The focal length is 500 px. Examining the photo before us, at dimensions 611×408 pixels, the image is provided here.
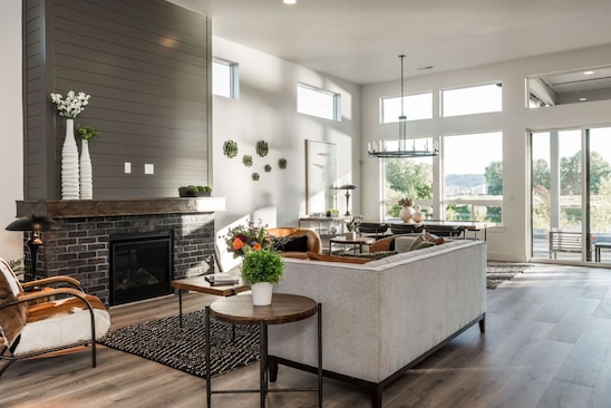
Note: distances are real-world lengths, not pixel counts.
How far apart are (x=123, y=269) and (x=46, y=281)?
1694mm

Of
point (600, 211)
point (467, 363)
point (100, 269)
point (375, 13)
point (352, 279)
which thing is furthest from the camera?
point (600, 211)

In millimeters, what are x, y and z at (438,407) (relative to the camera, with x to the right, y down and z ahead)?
(758, 1158, 2812)

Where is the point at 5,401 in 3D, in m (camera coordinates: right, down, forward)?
(-1.79, 1.18, 2.95)

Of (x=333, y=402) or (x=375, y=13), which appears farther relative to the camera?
(x=375, y=13)

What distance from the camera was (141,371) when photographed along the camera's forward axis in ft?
11.3

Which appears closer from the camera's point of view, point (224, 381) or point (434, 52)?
point (224, 381)

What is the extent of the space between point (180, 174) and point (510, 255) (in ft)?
19.4

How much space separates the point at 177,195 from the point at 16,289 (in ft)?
9.31

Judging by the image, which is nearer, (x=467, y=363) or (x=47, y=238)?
(x=467, y=363)

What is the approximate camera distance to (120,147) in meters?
5.48

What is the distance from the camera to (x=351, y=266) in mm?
2857

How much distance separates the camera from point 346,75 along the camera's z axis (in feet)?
31.3

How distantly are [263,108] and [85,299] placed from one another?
4.91 m

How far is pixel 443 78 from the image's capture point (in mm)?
9398

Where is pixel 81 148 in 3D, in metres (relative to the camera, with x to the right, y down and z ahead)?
(-2.28, -0.56, 5.07)

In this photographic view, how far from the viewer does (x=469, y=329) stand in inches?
173

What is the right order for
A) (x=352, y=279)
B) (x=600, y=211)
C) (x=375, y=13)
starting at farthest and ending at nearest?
(x=600, y=211) > (x=375, y=13) > (x=352, y=279)

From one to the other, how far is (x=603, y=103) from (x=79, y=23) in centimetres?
759

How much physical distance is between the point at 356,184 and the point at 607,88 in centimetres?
469

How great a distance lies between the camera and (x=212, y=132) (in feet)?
22.1

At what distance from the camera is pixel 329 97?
9753 mm

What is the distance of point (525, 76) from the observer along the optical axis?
8.52 m
